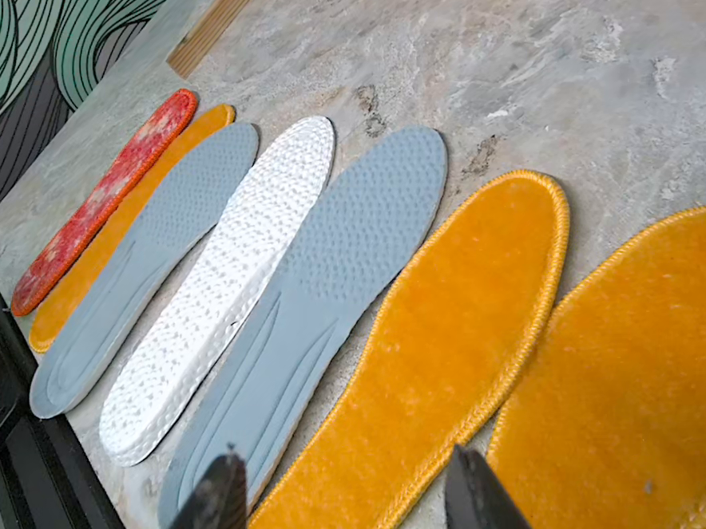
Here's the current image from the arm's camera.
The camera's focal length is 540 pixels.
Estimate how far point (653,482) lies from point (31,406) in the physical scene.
409 mm.
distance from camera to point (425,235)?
285 mm.
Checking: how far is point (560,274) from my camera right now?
232 mm.
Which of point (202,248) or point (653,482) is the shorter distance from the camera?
Point (653,482).
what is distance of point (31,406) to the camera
409 mm.
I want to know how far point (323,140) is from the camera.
367 mm.
